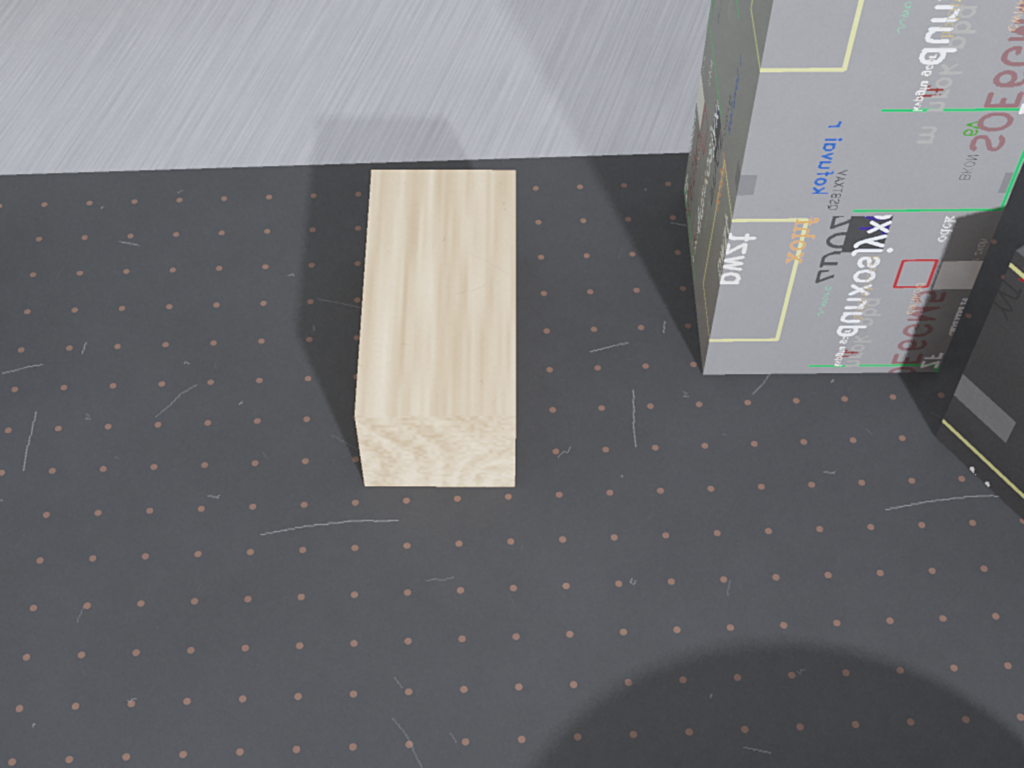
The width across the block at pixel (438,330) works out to 4.2 cm.
